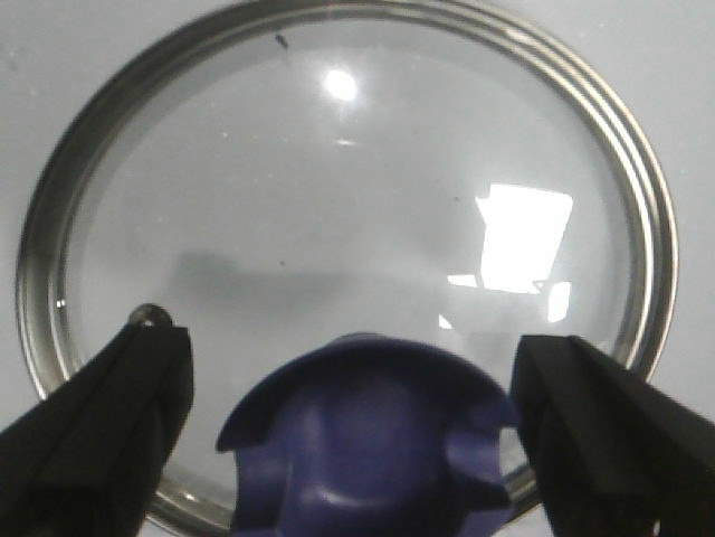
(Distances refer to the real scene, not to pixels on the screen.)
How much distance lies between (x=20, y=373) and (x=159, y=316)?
5.4cm

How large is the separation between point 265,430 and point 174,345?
0.03 metres

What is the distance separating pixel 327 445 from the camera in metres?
0.11

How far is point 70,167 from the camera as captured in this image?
134 mm

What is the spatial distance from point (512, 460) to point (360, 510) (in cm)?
8.1

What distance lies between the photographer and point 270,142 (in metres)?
0.14

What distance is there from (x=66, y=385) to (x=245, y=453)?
3.7cm

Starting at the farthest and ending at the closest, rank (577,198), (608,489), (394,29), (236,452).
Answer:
1. (577,198)
2. (394,29)
3. (236,452)
4. (608,489)

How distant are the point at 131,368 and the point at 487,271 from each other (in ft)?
0.33

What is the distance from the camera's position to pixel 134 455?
0.256 ft

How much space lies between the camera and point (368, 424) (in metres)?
0.11

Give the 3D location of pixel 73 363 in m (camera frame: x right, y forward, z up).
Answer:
(-0.079, 0.153, -0.033)

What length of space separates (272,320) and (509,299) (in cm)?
7.0

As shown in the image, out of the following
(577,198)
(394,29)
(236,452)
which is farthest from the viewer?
(577,198)

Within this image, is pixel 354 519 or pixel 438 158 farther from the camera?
pixel 438 158

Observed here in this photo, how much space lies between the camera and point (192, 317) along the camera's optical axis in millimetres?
155

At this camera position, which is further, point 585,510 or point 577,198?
point 577,198

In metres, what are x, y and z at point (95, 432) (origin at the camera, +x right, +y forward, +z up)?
(-0.037, 0.077, -0.026)

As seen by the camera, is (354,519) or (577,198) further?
(577,198)

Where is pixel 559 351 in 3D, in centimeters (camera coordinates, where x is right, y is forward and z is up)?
(3.7, 10.2, -2.0)

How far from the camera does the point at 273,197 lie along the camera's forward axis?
0.472 ft

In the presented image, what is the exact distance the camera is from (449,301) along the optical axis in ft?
0.53

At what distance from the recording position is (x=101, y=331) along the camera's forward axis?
6.06 inches
